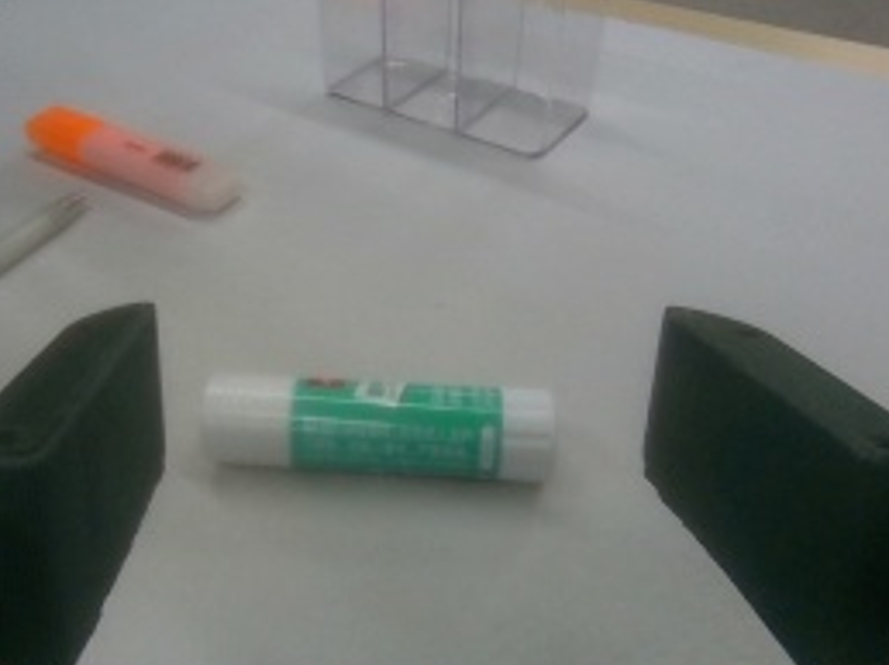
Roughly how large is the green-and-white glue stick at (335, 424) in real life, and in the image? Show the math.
Actual span ≈ 9.5 cm
Opposite edges: (201, 417), (555, 437)
Span in the image = √((555 − 201)² + (437 − 417)²) = 355 px
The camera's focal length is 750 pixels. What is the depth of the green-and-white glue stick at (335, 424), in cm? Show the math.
Distance from the camera = focal length × actual span ÷ span in the image = 750 × 9.5 ÷ 355 = 20.1 cm
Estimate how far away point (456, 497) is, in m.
0.208
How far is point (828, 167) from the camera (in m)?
0.325
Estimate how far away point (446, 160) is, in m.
0.345
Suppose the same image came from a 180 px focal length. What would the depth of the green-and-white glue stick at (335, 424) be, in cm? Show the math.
Distance from the camera = focal length × actual span ÷ span in the image = 180 × 9.5 ÷ 355 = 4.8 cm
